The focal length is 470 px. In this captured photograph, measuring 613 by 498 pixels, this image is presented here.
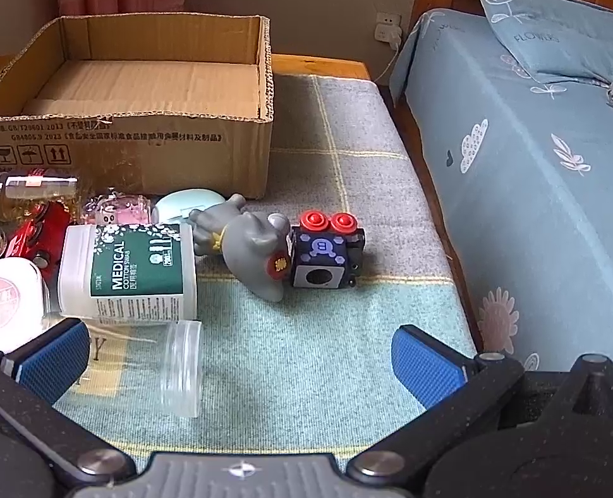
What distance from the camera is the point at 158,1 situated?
3.234 ft

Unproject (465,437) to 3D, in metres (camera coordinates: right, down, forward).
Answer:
(0.027, 0.031, 0.071)

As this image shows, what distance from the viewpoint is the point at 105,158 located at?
32.7cm

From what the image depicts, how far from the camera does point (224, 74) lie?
49.9 centimetres

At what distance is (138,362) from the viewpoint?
0.878 feet

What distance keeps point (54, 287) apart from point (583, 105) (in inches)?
42.42

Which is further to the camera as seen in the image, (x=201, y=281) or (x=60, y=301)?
(x=201, y=281)

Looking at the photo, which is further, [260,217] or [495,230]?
[495,230]

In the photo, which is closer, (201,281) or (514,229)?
(201,281)

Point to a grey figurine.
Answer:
(249, 248)

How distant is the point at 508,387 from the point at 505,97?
0.92 m

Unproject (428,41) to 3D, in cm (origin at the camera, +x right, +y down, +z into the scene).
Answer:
(35.3, -56.6, 119.1)

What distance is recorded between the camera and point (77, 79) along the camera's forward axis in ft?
1.50

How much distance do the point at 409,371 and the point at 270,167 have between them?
0.31 meters

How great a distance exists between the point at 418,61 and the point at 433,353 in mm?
1313

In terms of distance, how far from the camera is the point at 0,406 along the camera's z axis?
0.208 feet

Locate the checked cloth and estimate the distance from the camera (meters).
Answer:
(321, 326), 0.307 meters

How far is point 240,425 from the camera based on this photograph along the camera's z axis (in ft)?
0.83

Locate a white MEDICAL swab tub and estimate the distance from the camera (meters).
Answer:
[127, 273], 0.260 meters

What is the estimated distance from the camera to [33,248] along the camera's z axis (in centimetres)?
26.3
